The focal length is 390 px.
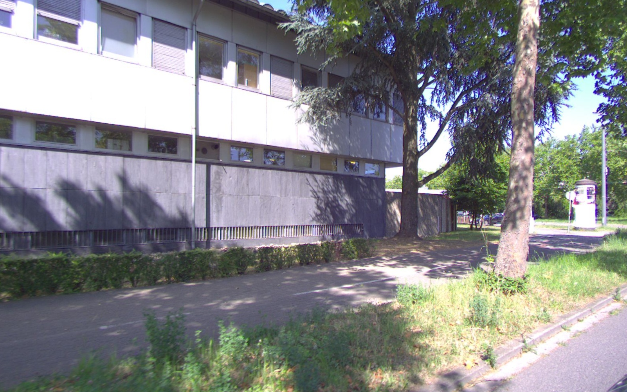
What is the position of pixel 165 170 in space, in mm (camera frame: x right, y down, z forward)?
(-4900, -815, 12751)

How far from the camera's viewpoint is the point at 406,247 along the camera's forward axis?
14.1 m

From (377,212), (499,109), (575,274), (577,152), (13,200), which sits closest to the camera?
(575,274)

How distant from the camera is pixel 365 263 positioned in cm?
1026

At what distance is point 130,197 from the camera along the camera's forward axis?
12.0 meters

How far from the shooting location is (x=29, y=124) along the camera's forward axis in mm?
10460

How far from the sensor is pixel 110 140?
39.5 feet

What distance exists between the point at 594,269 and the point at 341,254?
624 centimetres

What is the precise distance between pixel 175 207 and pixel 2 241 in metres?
4.67

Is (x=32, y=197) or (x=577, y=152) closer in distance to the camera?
(x=32, y=197)

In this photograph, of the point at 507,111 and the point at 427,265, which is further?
the point at 507,111

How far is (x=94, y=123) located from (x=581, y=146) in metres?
80.1

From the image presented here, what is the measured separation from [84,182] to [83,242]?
168 cm

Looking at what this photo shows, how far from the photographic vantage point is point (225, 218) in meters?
14.1

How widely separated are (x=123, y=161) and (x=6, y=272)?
6306mm

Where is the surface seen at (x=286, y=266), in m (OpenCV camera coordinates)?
(-0.67, 1.71, 9.73)

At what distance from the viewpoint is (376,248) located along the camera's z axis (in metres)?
13.6

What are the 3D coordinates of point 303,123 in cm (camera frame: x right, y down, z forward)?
(-41, -286, 1600)

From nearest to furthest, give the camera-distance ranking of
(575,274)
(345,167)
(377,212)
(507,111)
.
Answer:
(575,274) < (507,111) < (377,212) < (345,167)

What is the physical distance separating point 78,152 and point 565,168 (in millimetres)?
78020

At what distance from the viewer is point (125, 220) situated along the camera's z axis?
1192 centimetres

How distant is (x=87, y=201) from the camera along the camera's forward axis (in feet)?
36.9

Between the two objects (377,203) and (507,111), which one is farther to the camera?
(377,203)
